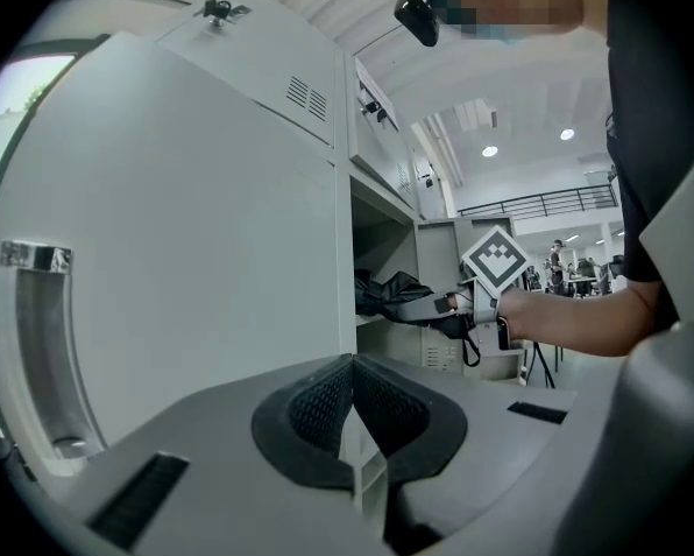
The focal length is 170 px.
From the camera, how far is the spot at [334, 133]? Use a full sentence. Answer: In camera coordinates, the spot at [334, 133] has a depth of 21.6 centimetres.
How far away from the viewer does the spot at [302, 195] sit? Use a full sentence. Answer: The spot at [302, 195] has a depth from the camera of 16.1 centimetres.
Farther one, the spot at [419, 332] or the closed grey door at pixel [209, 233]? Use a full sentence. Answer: Between the spot at [419, 332] and the closed grey door at pixel [209, 233], the one lying at greater depth is the spot at [419, 332].
